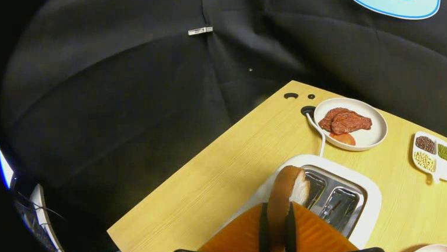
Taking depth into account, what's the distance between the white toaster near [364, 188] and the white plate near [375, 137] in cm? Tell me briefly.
Looks like 32.9 cm.
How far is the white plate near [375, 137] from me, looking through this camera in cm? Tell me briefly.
About 36.9 cm from the camera.
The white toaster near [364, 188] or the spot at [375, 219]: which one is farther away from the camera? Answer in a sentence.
That's the white toaster near [364, 188].
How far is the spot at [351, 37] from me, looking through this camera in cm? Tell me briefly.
About 41.4 cm from the camera.
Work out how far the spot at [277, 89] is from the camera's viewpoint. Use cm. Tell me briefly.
Looks like 76.0 cm.
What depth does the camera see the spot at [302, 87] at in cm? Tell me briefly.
Somewhere near 63.0 cm.
